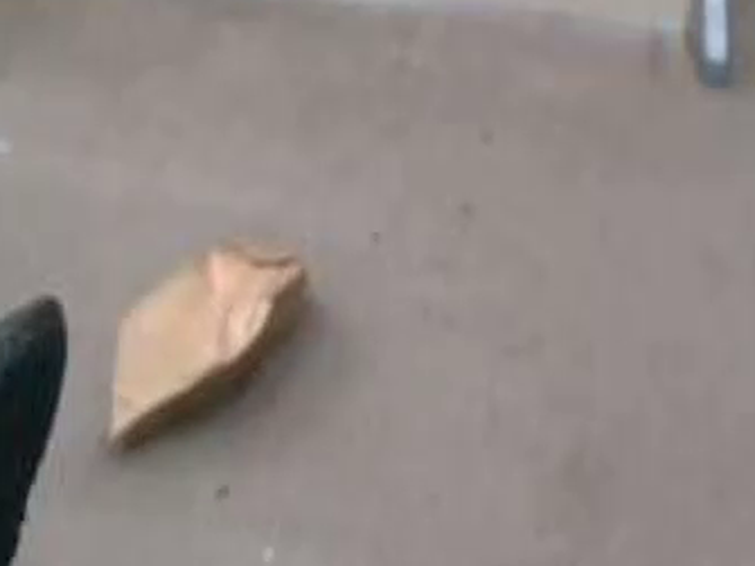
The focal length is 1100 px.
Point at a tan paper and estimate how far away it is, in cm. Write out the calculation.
Pixel: (210, 325)
Edges: (113, 404), (296, 258)
Size in pixels = sqrt((296 - 113)^2 + (404 - 258)^2) = 234 px
Physical size: about 16.1 cm
Distance = focal length * physical size / size in pixels = 1100 * 16.1 / 234 = 75.7 cm
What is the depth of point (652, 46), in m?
1.400
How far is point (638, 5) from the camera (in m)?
1.469
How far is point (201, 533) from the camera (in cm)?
71.2
